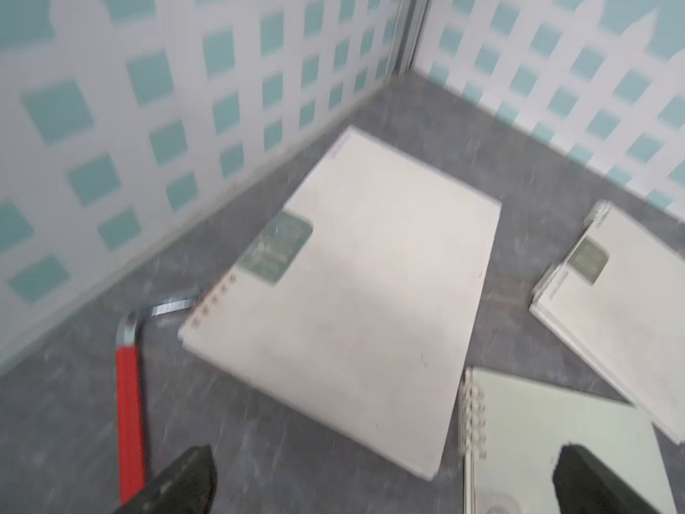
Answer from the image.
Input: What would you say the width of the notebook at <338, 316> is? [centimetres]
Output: 18.3 cm
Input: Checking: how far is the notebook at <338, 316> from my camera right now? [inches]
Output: 10.1 in
